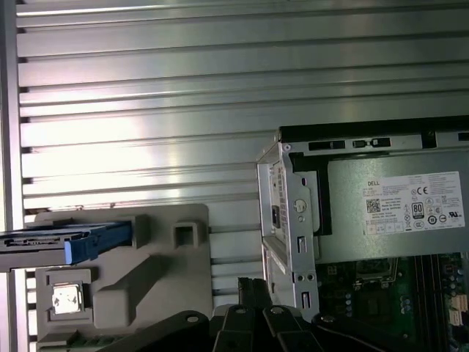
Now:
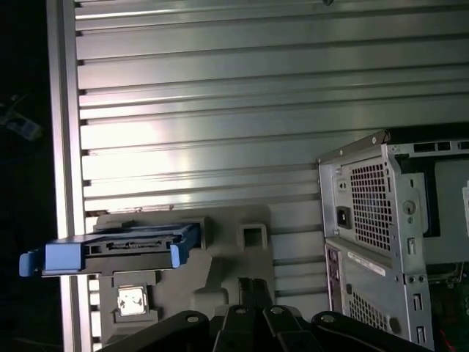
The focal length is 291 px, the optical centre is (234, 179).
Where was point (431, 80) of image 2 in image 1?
[373, 80]
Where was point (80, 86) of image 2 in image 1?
[21, 84]
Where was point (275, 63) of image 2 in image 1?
[216, 62]
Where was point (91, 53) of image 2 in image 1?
[34, 51]
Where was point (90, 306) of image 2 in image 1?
[27, 304]
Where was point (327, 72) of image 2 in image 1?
[269, 71]
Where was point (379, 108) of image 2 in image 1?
[320, 108]
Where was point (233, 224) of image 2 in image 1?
[170, 223]
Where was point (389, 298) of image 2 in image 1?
[288, 296]
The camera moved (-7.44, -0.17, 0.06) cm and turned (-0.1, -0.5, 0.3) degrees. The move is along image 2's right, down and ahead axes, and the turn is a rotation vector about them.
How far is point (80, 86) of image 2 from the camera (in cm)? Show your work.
Match in image 1: (21, 84)
Lens distortion: small
Corrected for the turn = (21, 84) rotated by (0.1, 0.5, -0.3) degrees = (24, 85)
Disparity in x = 24 - 80 = -56 px
Pixels from centre = 24 - 234 = -210 px
Depth = (focal length · move right - pixels from centre · move ahead) / disparity = (291 · (-7.44) - (-210) · 0.06) / (-56) = (-2165.04 - (-12.6)) / (-56) = -2152.44 / (-56) = 38.4 cm
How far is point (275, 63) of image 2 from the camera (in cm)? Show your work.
Match in image 1: (216, 62)
Lens distortion: small
Corrected for the turn = (216, 62) rotated by (0.1, 0.5, -0.3) degrees = (218, 62)
Disparity in x = 218 - 275 = -57 px
Pixels from centre = 218 - 234 = -16 px
Depth = (focal length · move right - pixels from centre · move ahead) / disparity = (291 · (-7.44) - (-16) · 0.06) / (-57) = (-2165.04 - (-0.96)) / (-57) = -2164.08 / (-57) = 38.0 cm
